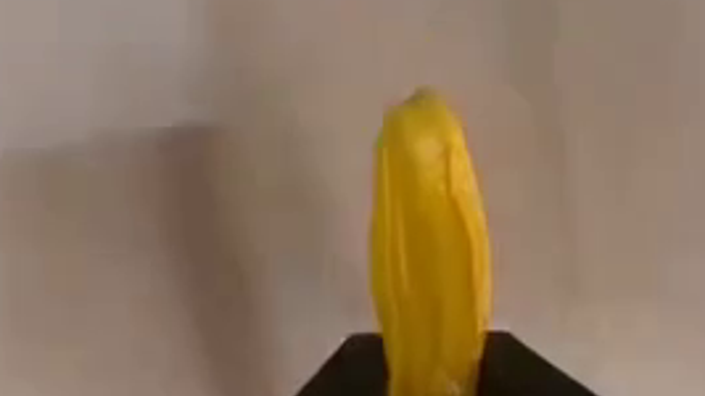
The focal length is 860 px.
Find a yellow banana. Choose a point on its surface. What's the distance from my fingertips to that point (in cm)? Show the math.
Where the fingertips would meet: pixel (440, 369), depth ≈ 10.9 cm
Yellow banana: pixel (431, 270), depth ≈ 10.0 cm
Forward = object depth - fingertip depth = 10.0 - 10.9 = -0.9 cm
Right of the fingertips ≈ -0.2 cm
Down from the fingertips ≈ -1.3 cm
Total distance = √(forward² + right² + down²) = √((-0.9)² + (-0.2)² + (-1.3)²) = 1.6 cm
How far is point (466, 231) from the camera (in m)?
0.10
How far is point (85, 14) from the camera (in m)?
0.12
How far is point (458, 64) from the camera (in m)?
0.11
